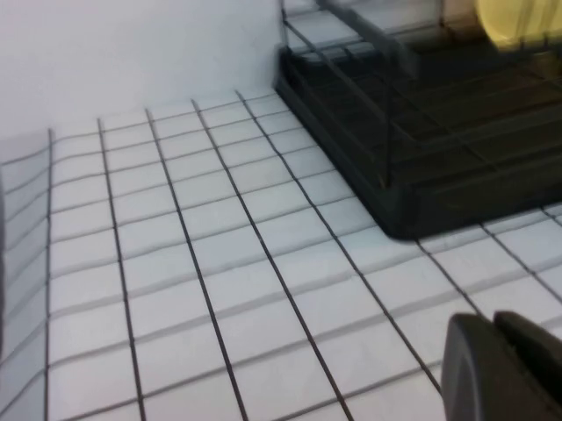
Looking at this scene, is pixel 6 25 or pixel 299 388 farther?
pixel 6 25

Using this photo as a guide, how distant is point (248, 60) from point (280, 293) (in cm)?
33.1

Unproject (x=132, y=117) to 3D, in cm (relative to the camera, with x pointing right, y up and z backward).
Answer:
(-16.3, 10.6, -58.0)

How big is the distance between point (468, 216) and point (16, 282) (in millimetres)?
329

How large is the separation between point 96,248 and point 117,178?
98 millimetres

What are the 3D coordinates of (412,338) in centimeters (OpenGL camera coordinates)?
(7.6, -7.3, -31.8)

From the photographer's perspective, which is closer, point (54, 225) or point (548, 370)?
point (548, 370)

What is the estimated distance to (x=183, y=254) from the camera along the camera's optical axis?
1.302 ft

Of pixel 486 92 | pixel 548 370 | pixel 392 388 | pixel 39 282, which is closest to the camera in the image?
pixel 548 370

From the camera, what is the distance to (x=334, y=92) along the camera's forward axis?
0.57 m

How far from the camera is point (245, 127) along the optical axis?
55.4cm

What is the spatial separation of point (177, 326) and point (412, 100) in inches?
12.86

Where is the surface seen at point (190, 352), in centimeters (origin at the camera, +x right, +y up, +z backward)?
(-5.6, -8.3, -32.5)

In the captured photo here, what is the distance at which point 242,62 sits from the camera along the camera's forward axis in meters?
0.60

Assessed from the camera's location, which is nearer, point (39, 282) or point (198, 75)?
point (39, 282)

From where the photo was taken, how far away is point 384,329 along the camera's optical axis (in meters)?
0.33

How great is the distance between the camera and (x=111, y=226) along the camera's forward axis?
0.43m

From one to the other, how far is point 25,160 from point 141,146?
111 millimetres

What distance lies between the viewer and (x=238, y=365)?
1.034 feet

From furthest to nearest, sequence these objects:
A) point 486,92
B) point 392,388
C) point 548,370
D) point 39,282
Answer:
1. point 486,92
2. point 39,282
3. point 392,388
4. point 548,370

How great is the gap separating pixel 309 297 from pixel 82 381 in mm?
146

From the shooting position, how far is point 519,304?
1.081 feet

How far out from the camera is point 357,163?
0.45 metres
